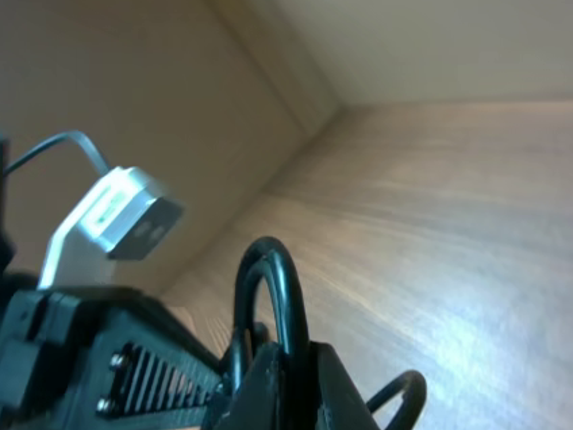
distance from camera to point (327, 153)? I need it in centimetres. Close to 87.9 centimetres.
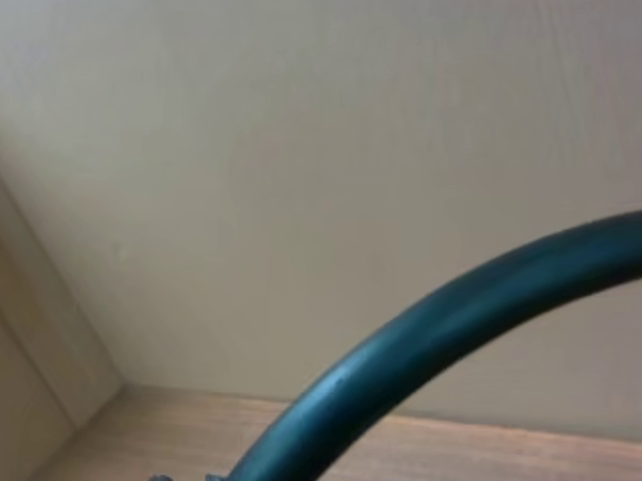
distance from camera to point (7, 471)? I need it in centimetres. Close to 83.9 centimetres.
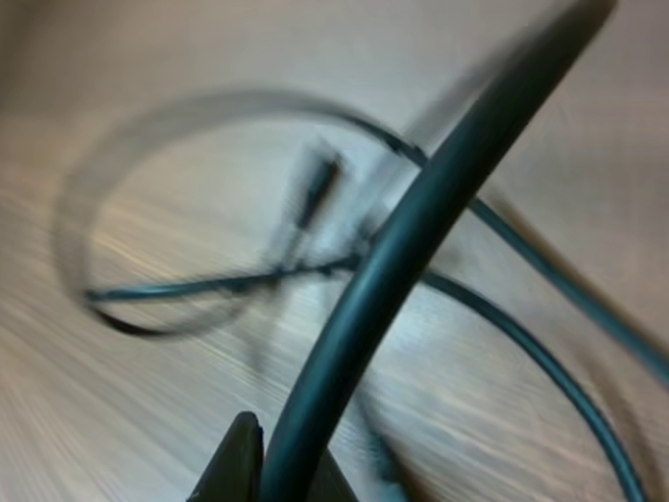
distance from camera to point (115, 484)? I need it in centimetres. Close to 29.0 centimetres.
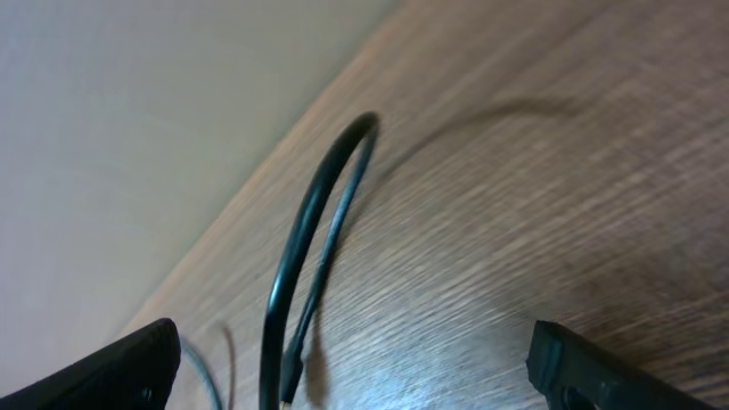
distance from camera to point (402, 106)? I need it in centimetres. Close to 18.8 centimetres.
